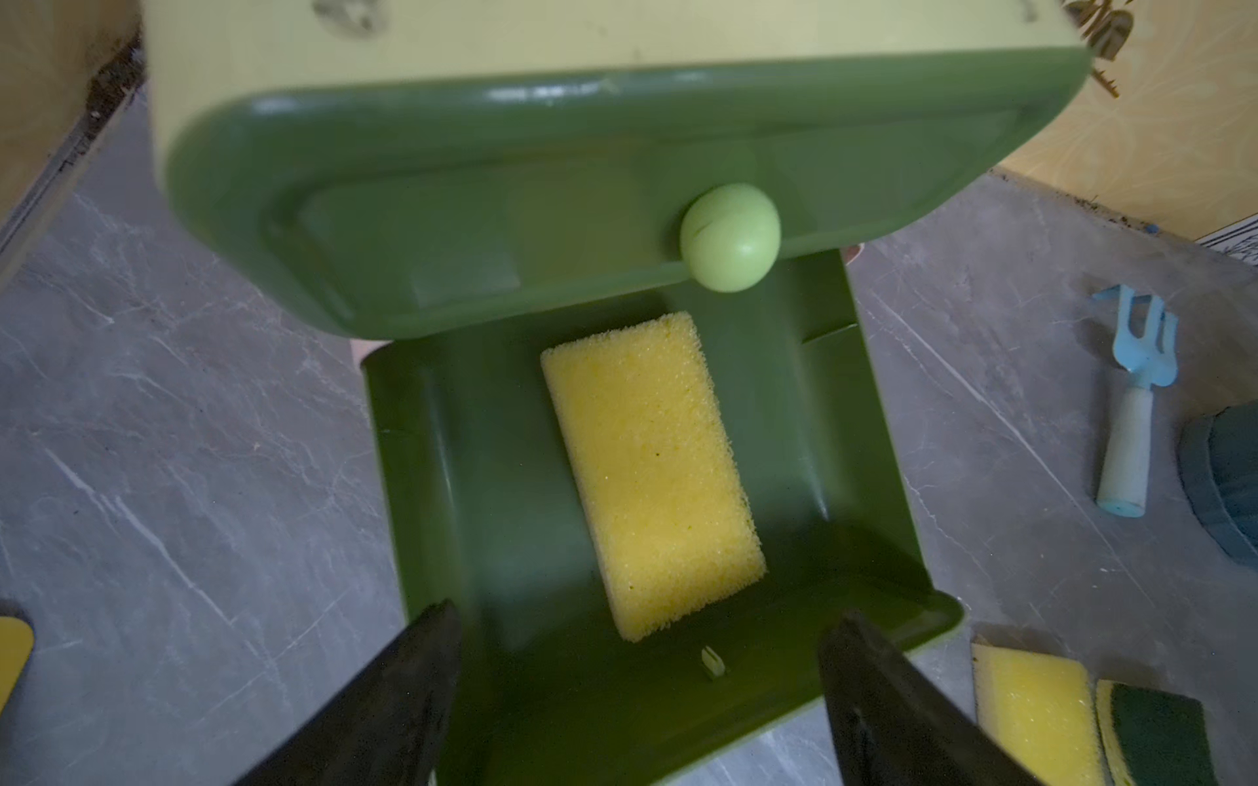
Question: Report the depth value at the yellow sponge at <626, 380>. I need it in centimeters. Roughly is fine.
Answer: 19cm.

Question: camera to the light green knob distance pls
I need it in centimeters. Roughly is fine.
Answer: 10cm.

Question: Is the width of the yellow sponge at <626, 380> above 2.7cm? Reply YES or NO.
Answer: YES.

Question: How wide does the hand have to open to take the light green knob, in centimeters? Roughly is fine.
Answer: 2cm.

Question: The yellow sponge at <626, 380> from the light green knob at <731, 227>, distance, in centimeters? Roughly is fine.
Answer: 10cm.

